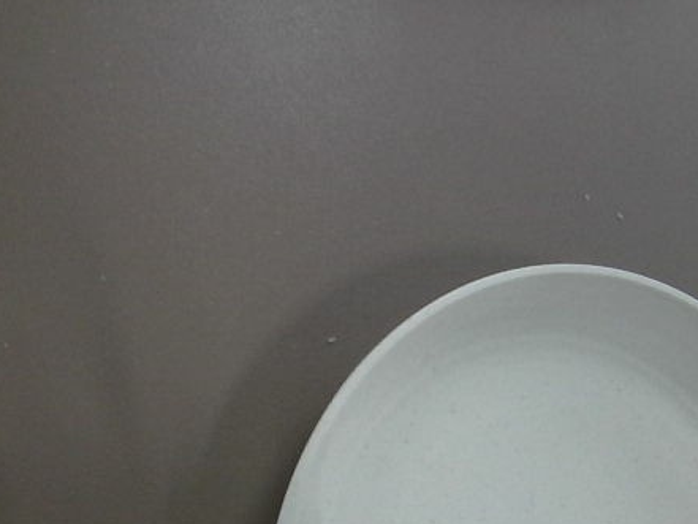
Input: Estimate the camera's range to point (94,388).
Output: 189 millimeters.
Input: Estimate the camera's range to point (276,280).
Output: 214 millimeters.
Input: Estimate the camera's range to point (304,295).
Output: 216 millimeters.
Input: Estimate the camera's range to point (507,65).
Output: 262 millimeters.
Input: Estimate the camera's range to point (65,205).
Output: 198 millimeters.
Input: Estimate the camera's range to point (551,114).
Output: 263 millimeters.
